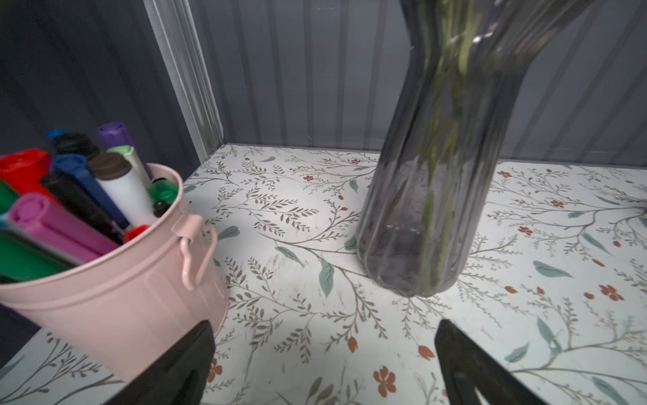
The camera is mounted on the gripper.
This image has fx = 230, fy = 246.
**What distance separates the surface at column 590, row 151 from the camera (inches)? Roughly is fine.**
16 in

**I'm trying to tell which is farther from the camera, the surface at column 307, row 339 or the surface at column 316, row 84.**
The surface at column 316, row 84

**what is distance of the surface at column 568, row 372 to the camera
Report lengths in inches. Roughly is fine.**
7 in

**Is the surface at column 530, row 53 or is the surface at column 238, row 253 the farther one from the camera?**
The surface at column 238, row 253

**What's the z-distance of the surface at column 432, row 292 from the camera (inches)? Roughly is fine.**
8 in

